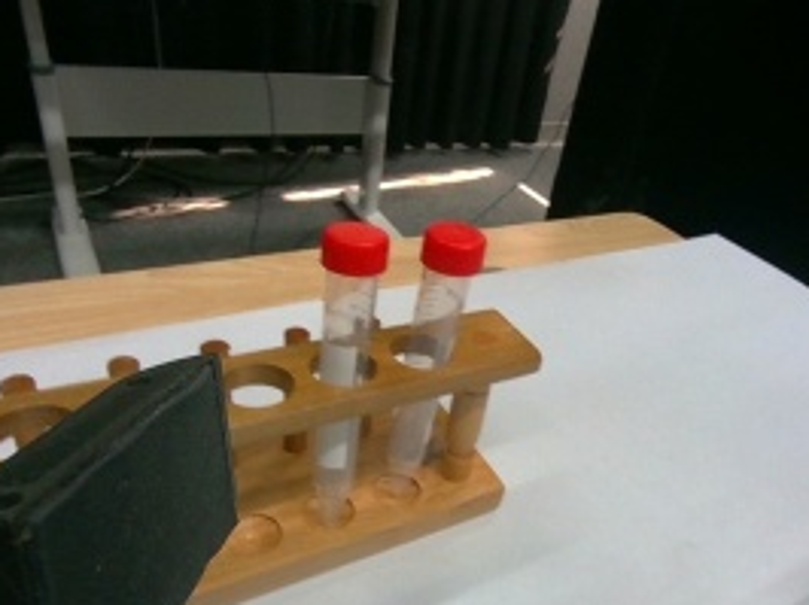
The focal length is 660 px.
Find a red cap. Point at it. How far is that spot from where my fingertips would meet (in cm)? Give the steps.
Where the fingertips would meet: at (545, 400), depth ≈ 11.4 cm
Red cap: at (451, 238), depth ≈ 21.2 cm
Forward = object depth − fingertip depth = 21.2 − 11.4 = 9.8 cm
Right of the fingertips ≈ -2.2 cm
Down from the fingertips ≈ -4.5 cm
Distance = √(forward² + right² + down²) = √(9.8² + (-2.2)² + (-4.5)²) = 11.0 cm
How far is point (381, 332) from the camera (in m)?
0.245
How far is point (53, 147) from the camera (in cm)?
138.1
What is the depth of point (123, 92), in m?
1.426
